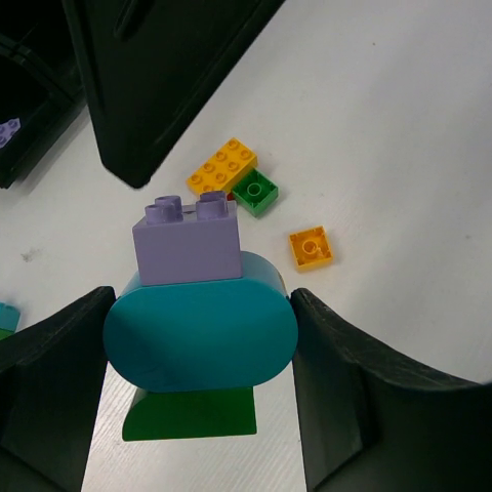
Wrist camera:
Edge to edge, the yellow studded lego near 227,168 spans 4 centimeters.
Based on the photo, the length of the yellow studded lego near 227,168 is estimated at 6 centimeters.
Between the yellow studded lego near 227,168 and the rounded teal lego near 219,333, the lens is nearest to the rounded teal lego.
Judging by eye, the lilac lego near 188,243 is 12 centimeters from the camera.
